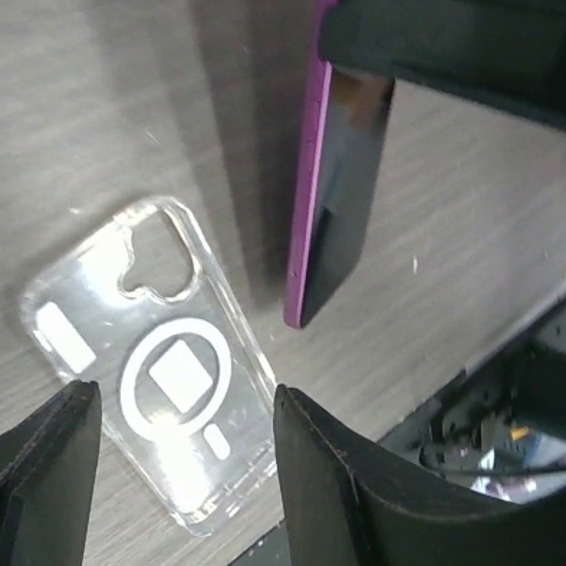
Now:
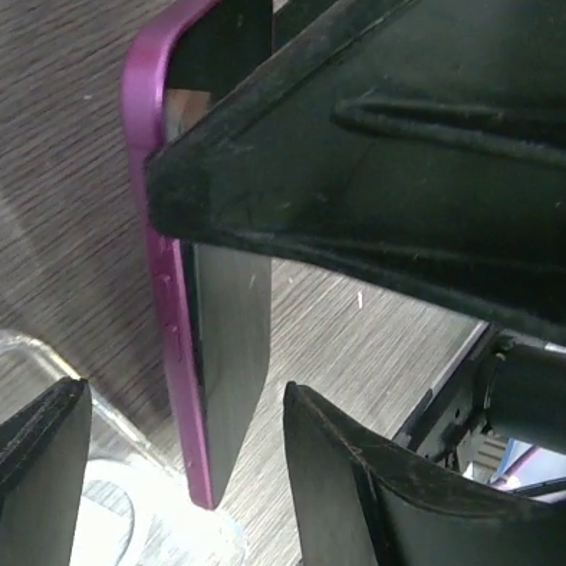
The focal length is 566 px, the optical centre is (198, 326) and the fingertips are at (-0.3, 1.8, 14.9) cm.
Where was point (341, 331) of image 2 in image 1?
[396, 287]
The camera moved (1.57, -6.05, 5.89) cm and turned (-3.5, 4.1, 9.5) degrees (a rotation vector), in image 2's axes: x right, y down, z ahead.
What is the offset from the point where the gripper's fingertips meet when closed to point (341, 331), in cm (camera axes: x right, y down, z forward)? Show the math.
In image 1: (396, 287)
Lens distortion: small
Corrected for the turn = (396, 287) rotated by (3.5, -4.1, -9.5) degrees = (341, 225)
Shift in y = 225 - 331 = -106 px
Pixels from centre = 225 - 326 = -101 px
Depth = (focal length × move down - pixels from centre × move ahead) / shift = (566 × (-6.05) - (-101) × 5.89) / (-106) = (-3424.3 - (-594.89)) / (-106) = -2829.41 / (-106) = 26.7 cm
Right of the camera = (x - centre x) × depth / focal length = (341 - 198) × 26.7 / 566 = 6.7 cm
Down from the camera = (y - centre y) × depth / focal length = (331 - 326) × 26.7 / 566 = 0.2 cm
Offset = (right, down, depth) - fingertips = (6.7, 0.2, 26.7) - (-0.3, 1.8, 14.9) = (7.0, -1.6, 11.8) cm
Would closing now pinch that exact spot? no
